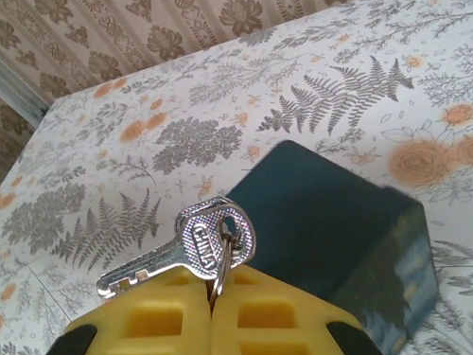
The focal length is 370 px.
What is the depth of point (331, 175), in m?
0.18
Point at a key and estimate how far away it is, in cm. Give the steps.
Pixel: (194, 249)
Endpoints: (103, 297), (248, 219)
Apparent span = sqrt((248 - 103)**2 + (297 - 219)**2) = 165 px
Physical span ~ 3.7 cm
Depth = focal length * physical span / apparent span = 370 * 3.7 / 165 = 8.3 cm
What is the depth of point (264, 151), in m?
0.38
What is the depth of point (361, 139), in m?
0.33
